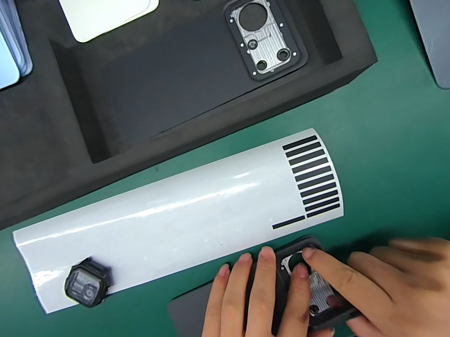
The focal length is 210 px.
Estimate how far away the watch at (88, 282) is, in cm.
20.3
